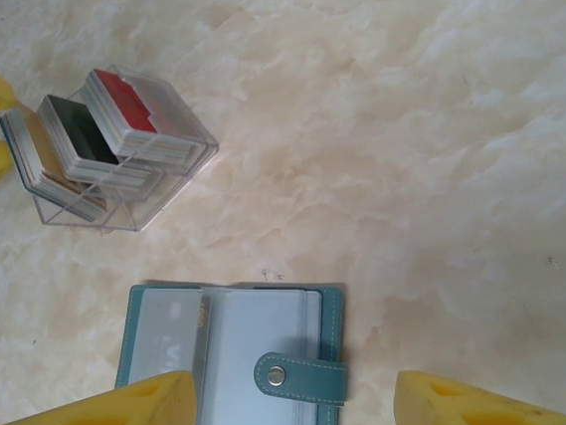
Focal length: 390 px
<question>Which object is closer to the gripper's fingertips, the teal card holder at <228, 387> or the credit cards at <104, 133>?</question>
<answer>teal card holder</answer>
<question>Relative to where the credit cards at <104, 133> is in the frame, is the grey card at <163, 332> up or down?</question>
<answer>down</answer>
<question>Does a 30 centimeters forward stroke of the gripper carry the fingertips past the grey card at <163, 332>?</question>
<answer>yes</answer>
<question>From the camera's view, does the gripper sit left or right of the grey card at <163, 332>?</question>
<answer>right</answer>
